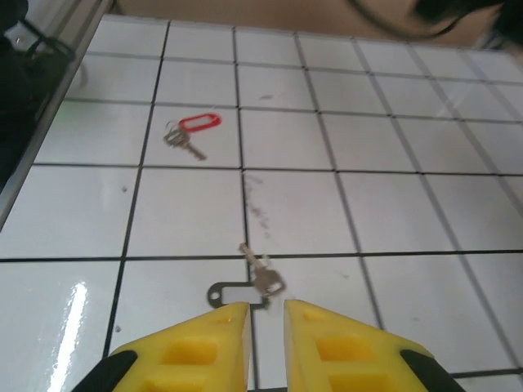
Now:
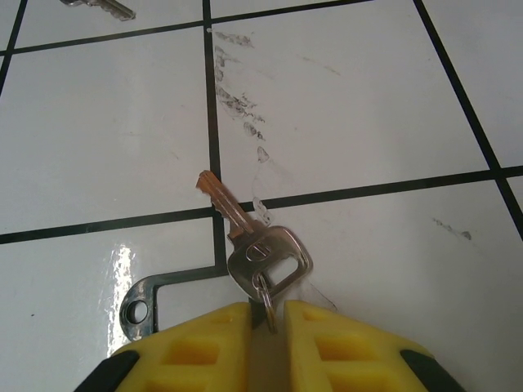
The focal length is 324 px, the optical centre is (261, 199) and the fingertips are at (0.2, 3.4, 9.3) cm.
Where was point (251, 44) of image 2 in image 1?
[263, 184]
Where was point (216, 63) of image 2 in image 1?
[247, 190]
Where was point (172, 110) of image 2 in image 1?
[225, 210]
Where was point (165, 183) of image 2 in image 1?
[223, 244]
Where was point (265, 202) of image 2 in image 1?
[268, 255]
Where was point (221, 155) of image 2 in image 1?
[249, 234]
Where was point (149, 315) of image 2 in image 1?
[219, 298]
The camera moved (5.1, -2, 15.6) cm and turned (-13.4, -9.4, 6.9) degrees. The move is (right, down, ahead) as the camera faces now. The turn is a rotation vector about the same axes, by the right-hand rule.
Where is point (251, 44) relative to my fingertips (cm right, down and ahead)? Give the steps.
In image 1: (263, 184)
Lens distortion: small
Without the rotation = (263, 184) rotated by (13.4, 9.4, -6.9) degrees = (311, 102)
Parallax in x = 311 − 251 = 60 px
Pixels from centre = 311 − 261 = 50 px
Depth = (focal length × move right − pixels from centre × move ahead) ÷ parallax = (324 × 5.1 − 50 × 15.6) ÷ 60 = (1652.4 − 780) ÷ 60 = 872.4 ÷ 60 = 14.5 cm
Right of the camera = (x − centre x) × depth ÷ focal length = (251 − 261) × 14.5 ÷ 324 = -0.4 cm
Down from the camera = (y − centre y) × depth ÷ focal length = (44 − 199) × 14.5 ÷ 324 = -6.9 cm
Offset = (right, down, depth) − fingertips = (-0.4, -6.9, 14.5) − (0.2, 3.4, 9.3) = (-0.6, -10.3, 5.2) cm
Between the fingers? no
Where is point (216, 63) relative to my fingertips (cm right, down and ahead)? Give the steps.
In image 1: (247, 190)
Lens distortion: small
Without the rotation = (247, 190) rotated by (13.4, 9.4, -6.9) degrees = (295, 111)
Parallax in x = 295 − 216 = 79 px
Pixels from centre = 295 − 261 = 34 px
Depth = (focal length × move right − pixels from centre × move ahead) ÷ parallax = (324 × 5.1 − 34 × 15.6) ÷ 79 = (1652.4 − 530.4) ÷ 79 = 1122 ÷ 79 = 14.2 cm
Right of the camera = (x − centre x) × depth ÷ focal length = (216 − 261) × 14.2 ÷ 324 = -2.0 cm
Down from the camera = (y − centre y) × depth ÷ focal length = (63 − 199) × 14.2 ÷ 324 = -6.0 cm
Offset = (right, down, depth) − fingertips = (-2.0, -6.0, 14.2) − (0.2, 3.4, 9.3) = (-2.2, -9.4, 4.9) cm
Between the fingers? no
